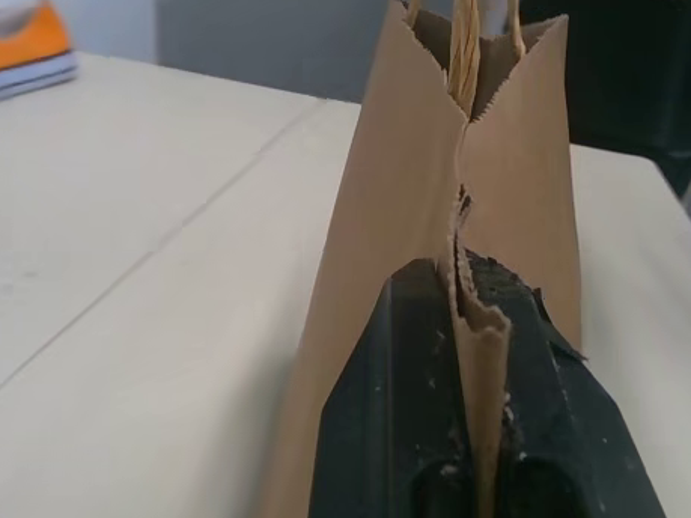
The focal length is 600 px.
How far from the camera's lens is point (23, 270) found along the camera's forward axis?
33.7 centimetres

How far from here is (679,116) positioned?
0.822 metres

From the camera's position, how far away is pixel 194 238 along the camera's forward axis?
38.7 centimetres

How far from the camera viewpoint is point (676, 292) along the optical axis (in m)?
0.384

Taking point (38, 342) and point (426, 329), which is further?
point (38, 342)

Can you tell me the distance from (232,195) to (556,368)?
0.399 metres

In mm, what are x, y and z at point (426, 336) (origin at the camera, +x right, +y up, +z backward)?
(9, -9, -68)

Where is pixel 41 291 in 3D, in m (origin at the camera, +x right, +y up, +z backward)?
(-0.157, -0.016, -0.322)

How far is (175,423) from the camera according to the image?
0.252 meters

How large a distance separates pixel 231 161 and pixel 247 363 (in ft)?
0.814

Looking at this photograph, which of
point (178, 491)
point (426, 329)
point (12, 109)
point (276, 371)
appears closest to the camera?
point (426, 329)

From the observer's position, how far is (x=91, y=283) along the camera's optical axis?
1.094 feet

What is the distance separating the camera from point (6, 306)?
1.015 ft

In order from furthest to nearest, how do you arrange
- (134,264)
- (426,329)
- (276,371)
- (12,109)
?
(12,109) > (134,264) > (276,371) > (426,329)

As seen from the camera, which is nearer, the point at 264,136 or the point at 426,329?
the point at 426,329

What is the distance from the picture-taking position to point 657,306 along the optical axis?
0.367 meters

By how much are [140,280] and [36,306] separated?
52mm

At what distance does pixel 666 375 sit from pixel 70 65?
600mm

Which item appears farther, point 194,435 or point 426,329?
point 194,435

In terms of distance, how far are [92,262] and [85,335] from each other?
2.63 inches

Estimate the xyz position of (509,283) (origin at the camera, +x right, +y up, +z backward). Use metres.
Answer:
(0.021, -0.003, -0.075)

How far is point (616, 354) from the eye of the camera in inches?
12.65

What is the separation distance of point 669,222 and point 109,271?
424 mm
